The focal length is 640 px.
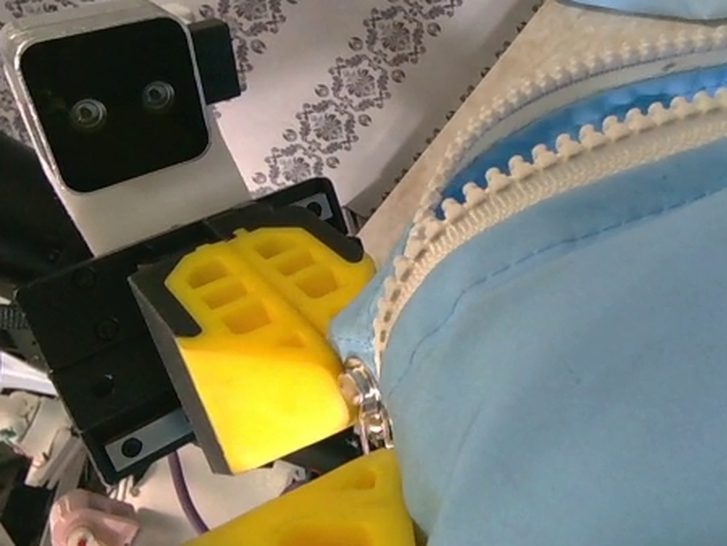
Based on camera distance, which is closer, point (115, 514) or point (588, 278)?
point (588, 278)

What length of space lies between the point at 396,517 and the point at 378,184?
66.4 centimetres

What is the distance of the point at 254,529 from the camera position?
0.07 meters

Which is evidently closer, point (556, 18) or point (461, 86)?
point (556, 18)

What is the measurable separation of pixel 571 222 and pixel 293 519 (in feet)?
0.15

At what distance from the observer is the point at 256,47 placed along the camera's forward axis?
0.62 metres

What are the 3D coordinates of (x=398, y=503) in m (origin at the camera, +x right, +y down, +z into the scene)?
(0.004, 0.027, 0.075)

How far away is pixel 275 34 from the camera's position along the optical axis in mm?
621

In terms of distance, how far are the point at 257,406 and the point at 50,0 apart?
578mm

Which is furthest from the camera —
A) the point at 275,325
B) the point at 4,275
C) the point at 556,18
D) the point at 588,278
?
the point at 556,18

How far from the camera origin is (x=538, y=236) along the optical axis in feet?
0.24

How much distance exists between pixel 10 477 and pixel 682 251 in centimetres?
407.5

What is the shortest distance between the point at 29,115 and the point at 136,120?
0.03 metres

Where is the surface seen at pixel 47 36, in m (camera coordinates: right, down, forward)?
(-0.074, -0.056, 0.152)

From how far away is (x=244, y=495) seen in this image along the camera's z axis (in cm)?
59.1

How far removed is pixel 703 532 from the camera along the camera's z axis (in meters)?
0.05

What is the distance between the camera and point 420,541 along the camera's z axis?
2.77 inches

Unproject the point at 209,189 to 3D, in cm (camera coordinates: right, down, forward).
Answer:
(-4.6, -2.5, 19.3)

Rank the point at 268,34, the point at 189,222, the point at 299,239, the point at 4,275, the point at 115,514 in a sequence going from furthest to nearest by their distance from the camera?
the point at 115,514 > the point at 268,34 > the point at 4,275 > the point at 189,222 > the point at 299,239

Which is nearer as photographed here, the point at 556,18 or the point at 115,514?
the point at 556,18

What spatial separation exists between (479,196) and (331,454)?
38.5cm

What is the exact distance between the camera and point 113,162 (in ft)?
0.58

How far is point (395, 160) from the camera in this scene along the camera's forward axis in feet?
2.33
